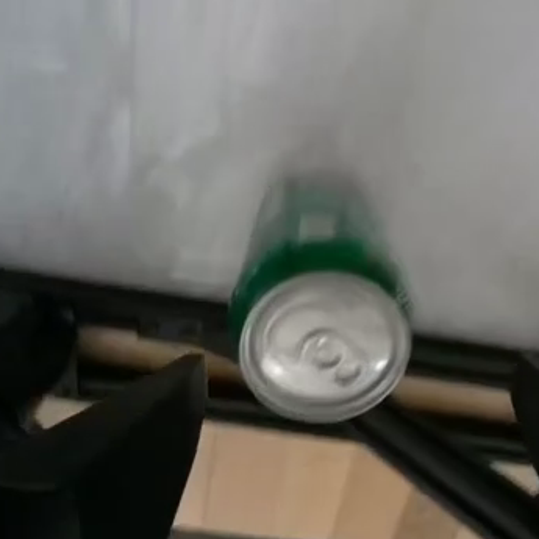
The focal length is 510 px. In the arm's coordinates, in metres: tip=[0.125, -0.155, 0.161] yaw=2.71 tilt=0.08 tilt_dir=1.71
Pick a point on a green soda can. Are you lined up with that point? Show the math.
Green soda can: pixel (321, 303)
Where the gripper would land: (336, 286)
Gap right in the picture ≈ -0.004 m
Gap up in the picture ≈ -0.006 m
Picture right, in the arm's axes = (cos(yaw), sin(yaw)) = (cos(2.71), sin(2.71)) = (-0.908, 0.418)
Picture up, in the arm's axes = (-sin(yaw), cos(yaw)) = (-0.418, -0.908)
Move = gap right × picture right + gap up × picture up = -0.004 × (-0.908, 0.418) + (-0.006) × (-0.418, -0.908) = (0.006, 0.004) m
Goal = tip + move = (0.125, -0.155) + (0.006, 0.004) = (0.131, -0.151) m
Length of the move = √(0.006² + 0.004²) = 0.007 m
Lined up (within 0.02 m)? 0.007 < 0.02, so yes
